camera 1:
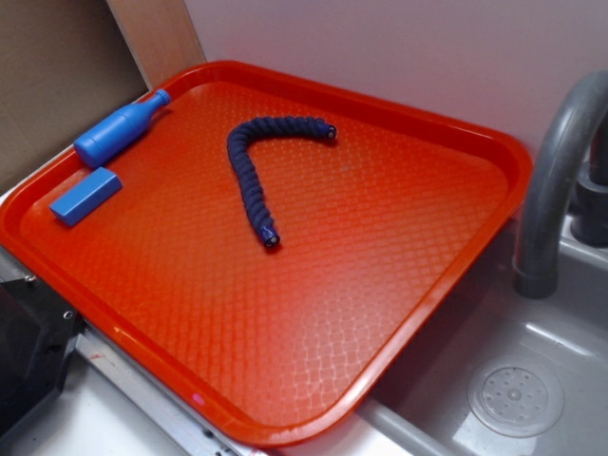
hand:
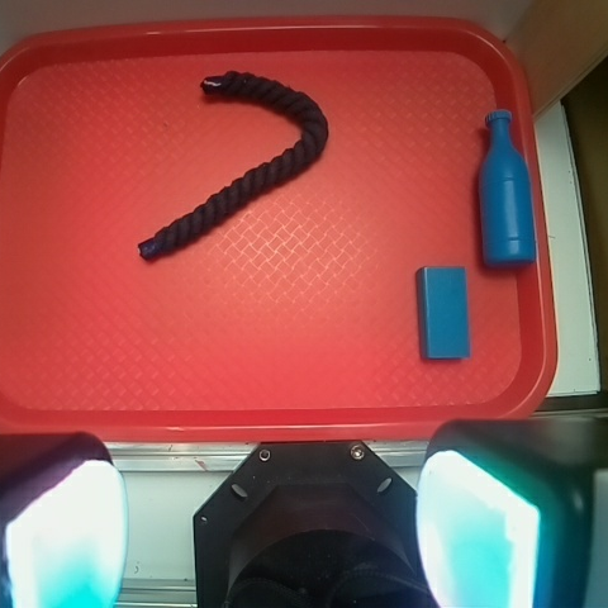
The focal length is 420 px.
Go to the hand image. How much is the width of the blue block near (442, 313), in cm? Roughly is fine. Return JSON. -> {"answer_cm": 3}
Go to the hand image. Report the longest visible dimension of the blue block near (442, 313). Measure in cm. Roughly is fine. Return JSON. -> {"answer_cm": 6}
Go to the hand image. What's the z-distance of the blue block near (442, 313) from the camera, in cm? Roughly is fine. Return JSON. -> {"answer_cm": 29}
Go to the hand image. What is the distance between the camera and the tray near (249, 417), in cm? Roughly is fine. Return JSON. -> {"answer_cm": 28}
